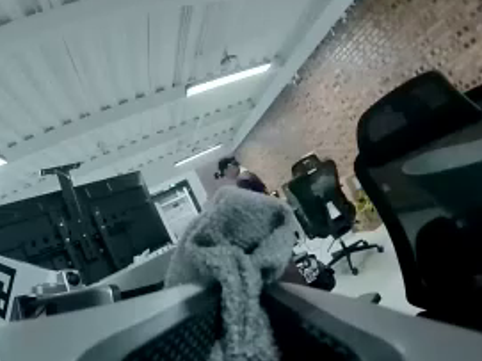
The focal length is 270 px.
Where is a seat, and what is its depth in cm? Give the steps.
Location: (313, 192)
Edges: (305, 229), (351, 202)
Apparent size = sqrt((351 - 305)**2 + (229 - 202)**2) = 53 px
True size ~ 53.0 cm
Depth = focal length * true size / apparent size = 270 * 53.0 / 53 = 270.0 cm
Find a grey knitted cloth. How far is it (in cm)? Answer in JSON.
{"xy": [239, 248], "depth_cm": 11.0}
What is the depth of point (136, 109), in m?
3.24
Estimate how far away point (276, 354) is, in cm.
7.9
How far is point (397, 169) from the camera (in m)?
0.75
